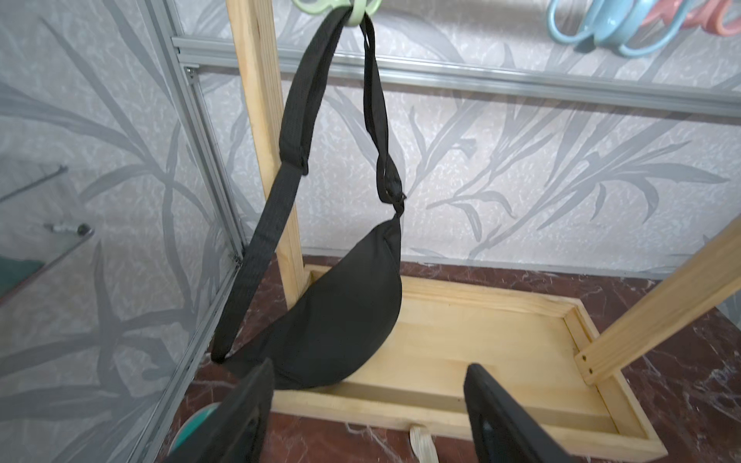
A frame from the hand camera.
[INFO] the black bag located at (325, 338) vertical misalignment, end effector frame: Down: 21.8 cm.
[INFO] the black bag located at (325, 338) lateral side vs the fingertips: Left.
